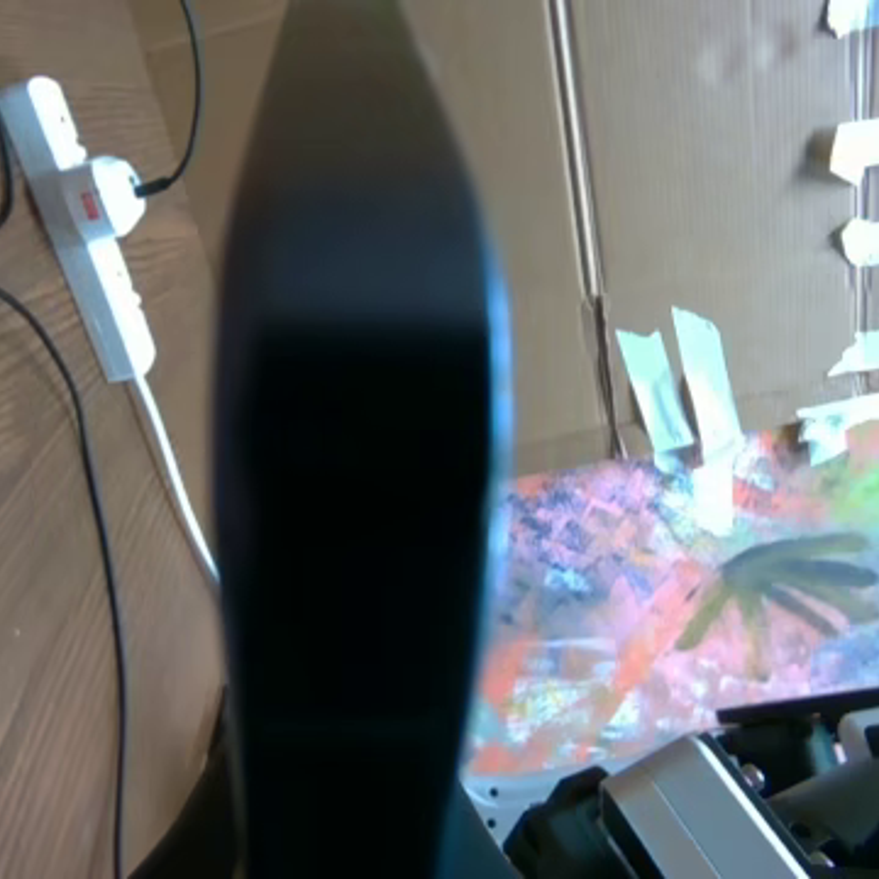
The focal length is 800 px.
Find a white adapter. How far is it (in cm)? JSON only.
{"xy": [84, 186], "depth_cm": 50.7}
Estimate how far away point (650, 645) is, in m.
1.176
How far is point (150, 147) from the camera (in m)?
0.800
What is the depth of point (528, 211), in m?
0.922
